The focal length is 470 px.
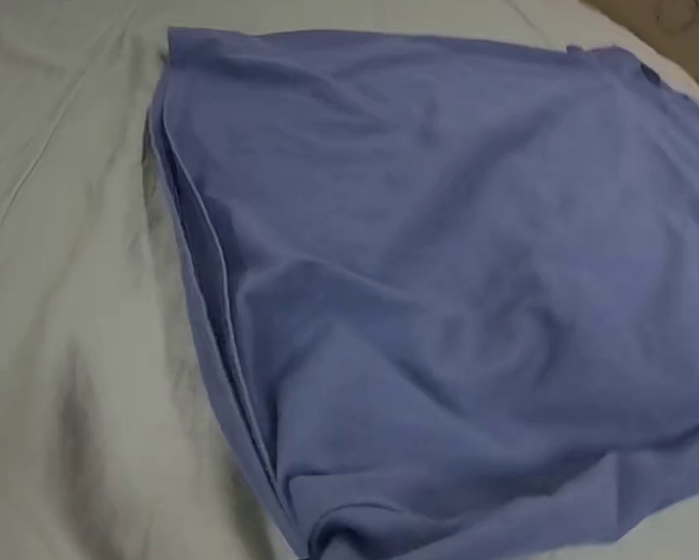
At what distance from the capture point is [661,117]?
0.42m

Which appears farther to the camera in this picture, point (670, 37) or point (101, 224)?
point (670, 37)

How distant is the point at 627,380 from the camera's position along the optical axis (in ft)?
0.67

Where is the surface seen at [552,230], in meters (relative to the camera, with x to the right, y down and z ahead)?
(0.117, -0.032, 0.259)

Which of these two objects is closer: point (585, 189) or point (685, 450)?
point (685, 450)

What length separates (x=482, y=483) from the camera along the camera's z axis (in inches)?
6.36

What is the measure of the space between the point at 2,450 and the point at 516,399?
0.733ft

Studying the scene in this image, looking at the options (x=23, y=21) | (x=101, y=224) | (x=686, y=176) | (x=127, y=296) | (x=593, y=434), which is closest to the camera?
(x=593, y=434)

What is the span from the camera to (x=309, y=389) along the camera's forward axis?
169 mm

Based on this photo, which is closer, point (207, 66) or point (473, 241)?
point (473, 241)

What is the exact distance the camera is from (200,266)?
8.47 inches

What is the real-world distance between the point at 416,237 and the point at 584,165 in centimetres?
17.1

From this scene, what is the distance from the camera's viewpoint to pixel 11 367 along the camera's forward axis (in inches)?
6.93

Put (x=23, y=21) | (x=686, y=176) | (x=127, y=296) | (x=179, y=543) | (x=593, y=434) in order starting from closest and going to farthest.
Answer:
(x=179, y=543) → (x=593, y=434) → (x=127, y=296) → (x=686, y=176) → (x=23, y=21)

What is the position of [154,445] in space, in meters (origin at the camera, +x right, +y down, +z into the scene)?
(-0.077, 0.063, 0.164)

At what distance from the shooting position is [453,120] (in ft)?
1.04

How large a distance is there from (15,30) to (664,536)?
813mm

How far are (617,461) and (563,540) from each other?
4.6 cm

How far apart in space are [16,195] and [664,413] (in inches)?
15.51

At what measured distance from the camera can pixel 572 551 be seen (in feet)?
0.52

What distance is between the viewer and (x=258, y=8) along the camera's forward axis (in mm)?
484

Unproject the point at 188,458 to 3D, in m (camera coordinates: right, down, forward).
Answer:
(-0.062, 0.067, 0.163)

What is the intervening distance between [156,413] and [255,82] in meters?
0.25
